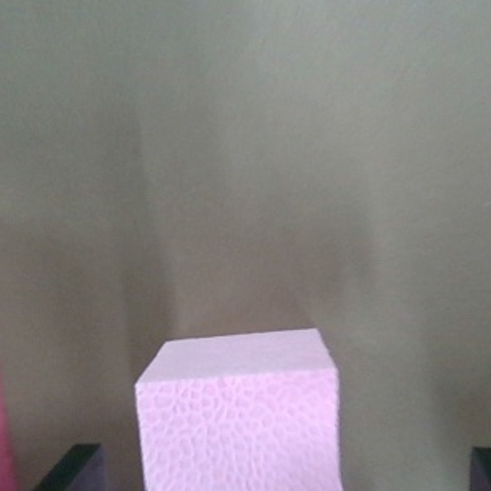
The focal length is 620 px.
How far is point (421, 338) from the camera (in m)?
0.250
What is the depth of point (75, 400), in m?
0.240
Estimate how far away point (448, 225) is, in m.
0.248
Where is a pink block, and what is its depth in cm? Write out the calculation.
Location: (238, 410)
Edge pixels: (144, 462), (336, 443)
Span in pixels = √((336 − 144)² + (462 − 443)²) = 193 px
True span ≈ 5.0 cm
Distance from the camera = focal length × true span ÷ span in pixels = 620 × 5.0 ÷ 193 = 16.1 cm
